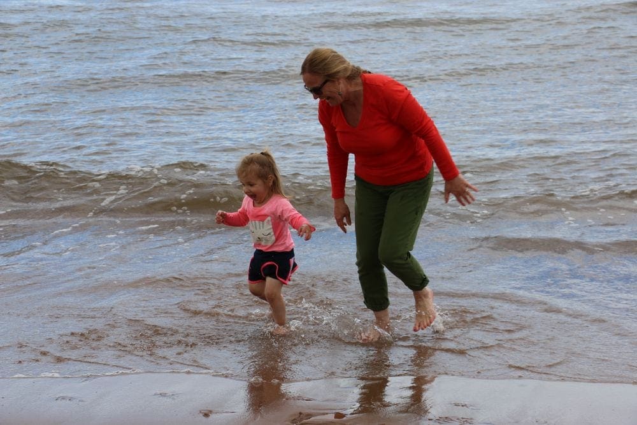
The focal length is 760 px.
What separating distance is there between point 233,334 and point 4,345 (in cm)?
144

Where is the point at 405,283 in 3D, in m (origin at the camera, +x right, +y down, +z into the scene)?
(0.55, 0.45, 4.80)

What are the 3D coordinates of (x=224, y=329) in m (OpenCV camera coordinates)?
(-0.64, 0.79, 5.14)

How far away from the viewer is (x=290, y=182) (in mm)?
9344

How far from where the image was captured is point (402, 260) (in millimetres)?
4555

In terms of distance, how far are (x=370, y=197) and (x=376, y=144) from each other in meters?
0.48

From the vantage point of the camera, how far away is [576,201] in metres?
8.12

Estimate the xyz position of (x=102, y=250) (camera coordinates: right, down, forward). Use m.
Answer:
(-2.02, 0.35, 7.09)

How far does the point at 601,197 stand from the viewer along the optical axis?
8.18 meters

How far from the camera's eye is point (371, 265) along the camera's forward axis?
15.8ft

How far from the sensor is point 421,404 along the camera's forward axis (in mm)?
3801

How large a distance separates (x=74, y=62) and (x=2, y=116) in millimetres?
4924

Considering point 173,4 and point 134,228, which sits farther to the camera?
point 173,4

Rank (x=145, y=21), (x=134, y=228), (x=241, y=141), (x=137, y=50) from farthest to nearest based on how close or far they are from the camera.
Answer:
(x=145, y=21) → (x=137, y=50) → (x=241, y=141) → (x=134, y=228)

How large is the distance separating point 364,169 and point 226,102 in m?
10.2

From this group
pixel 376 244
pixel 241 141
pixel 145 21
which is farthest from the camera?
pixel 145 21

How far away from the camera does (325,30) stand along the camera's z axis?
2186 centimetres

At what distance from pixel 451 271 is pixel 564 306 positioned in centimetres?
114

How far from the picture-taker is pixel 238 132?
12023 mm

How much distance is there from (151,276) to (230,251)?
0.94 m

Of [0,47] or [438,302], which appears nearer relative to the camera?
[438,302]

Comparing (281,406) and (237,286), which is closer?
(281,406)

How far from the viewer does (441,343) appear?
15.5 feet
